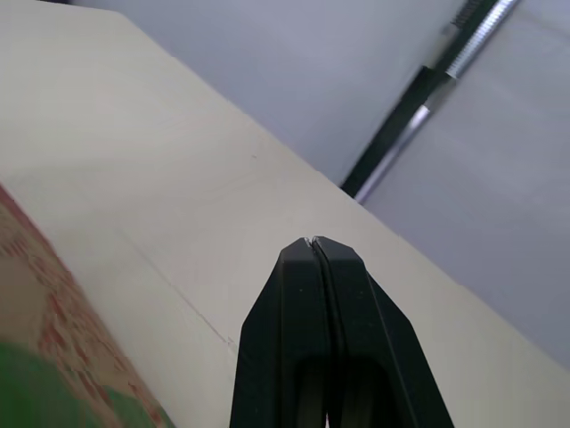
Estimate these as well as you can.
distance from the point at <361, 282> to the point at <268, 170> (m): 0.52
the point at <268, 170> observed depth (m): 0.58
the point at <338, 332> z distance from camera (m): 0.06
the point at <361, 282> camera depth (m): 0.07
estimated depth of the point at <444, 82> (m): 0.69
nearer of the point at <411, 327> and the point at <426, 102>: point at <411, 327>
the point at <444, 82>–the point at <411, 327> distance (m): 0.75
